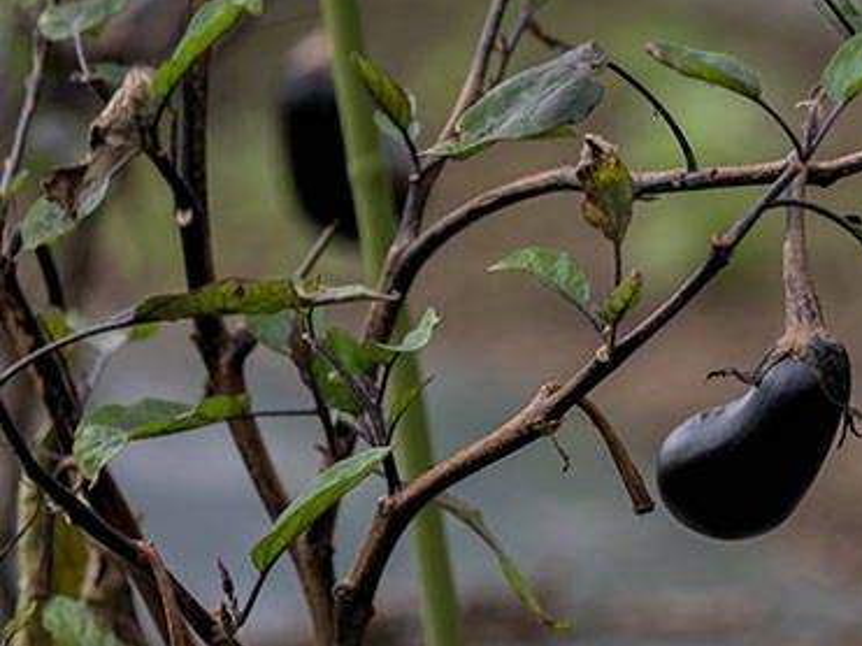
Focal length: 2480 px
1. So how far away from us is the green leaf at x=245, y=300 in this picture, in cm? Format: JSON
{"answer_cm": 91.0}
2. Between the spot at x=372, y=205 and the spot at x=352, y=359, which is further from where the shot was taken? Format: JSON
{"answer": "spot at x=372, y=205"}
3. How far is the green leaf at x=245, y=300 located from the ripe purple eggplant at x=765, y=421, in cm? Format: JSON
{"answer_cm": 19.6}
4. Relative to the camera, is the spot at x=75, y=572 farther off than the ripe purple eggplant at x=765, y=421? Format: JSON
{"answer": true}
